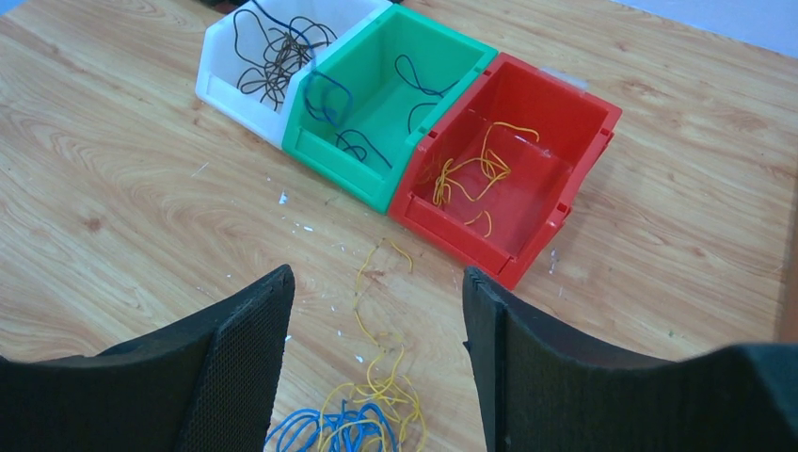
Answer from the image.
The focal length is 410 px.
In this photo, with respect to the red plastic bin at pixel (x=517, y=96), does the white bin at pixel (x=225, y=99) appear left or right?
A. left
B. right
A

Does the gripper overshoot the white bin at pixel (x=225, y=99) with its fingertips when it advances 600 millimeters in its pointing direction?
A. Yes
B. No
A

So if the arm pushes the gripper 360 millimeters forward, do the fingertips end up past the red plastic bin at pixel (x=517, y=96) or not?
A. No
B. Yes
B

